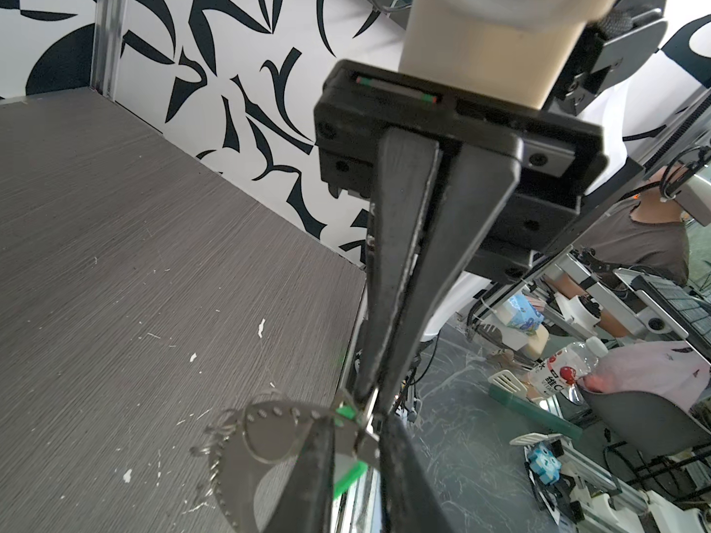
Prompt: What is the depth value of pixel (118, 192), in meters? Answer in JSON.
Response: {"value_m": 0.558}

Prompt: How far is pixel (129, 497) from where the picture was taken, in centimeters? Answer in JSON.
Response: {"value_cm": 33.6}

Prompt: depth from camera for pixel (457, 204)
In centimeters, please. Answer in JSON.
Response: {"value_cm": 10.5}

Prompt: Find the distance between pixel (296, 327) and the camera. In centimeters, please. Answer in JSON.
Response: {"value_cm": 57.9}

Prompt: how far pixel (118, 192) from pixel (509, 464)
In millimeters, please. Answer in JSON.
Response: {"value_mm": 835}

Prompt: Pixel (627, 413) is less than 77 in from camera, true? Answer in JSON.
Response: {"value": true}

